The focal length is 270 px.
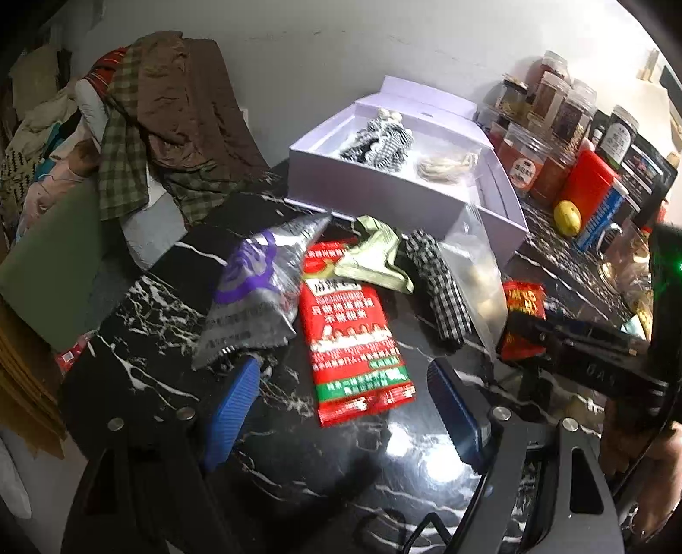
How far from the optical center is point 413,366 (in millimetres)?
160

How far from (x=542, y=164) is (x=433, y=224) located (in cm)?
30.8

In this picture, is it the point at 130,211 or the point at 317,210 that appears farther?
the point at 130,211

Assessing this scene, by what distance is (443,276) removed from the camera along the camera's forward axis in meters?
0.180

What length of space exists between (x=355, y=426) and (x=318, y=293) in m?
0.087

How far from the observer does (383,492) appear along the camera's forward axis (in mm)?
108

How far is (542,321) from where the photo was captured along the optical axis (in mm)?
143

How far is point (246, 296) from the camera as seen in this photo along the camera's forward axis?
0.389 ft

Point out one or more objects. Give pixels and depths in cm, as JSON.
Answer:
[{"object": "long red snack packet", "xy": [355, 337], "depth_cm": 15.6}, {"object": "rolled black-and-white checked cloth", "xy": [441, 290], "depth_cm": 17.6}, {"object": "black marbled tabletop", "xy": [139, 385], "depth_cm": 12.1}, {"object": "crumpled pale green wrapper", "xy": [377, 259], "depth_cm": 18.0}, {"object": "open lavender box", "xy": [385, 203], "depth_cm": 21.8}]

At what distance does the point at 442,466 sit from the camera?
11.9cm

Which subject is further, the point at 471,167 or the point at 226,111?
the point at 226,111

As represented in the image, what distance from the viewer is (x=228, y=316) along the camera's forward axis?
0.119 meters

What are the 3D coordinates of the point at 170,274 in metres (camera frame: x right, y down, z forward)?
(-0.134, -0.004, 0.178)

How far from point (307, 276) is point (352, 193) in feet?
0.288

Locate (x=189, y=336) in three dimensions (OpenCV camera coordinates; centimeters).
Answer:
(-9.9, 3.8, 15.0)

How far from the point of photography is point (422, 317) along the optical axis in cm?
18.6

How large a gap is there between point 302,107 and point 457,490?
2.746ft

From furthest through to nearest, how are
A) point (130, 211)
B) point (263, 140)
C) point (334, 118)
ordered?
1. point (263, 140)
2. point (130, 211)
3. point (334, 118)
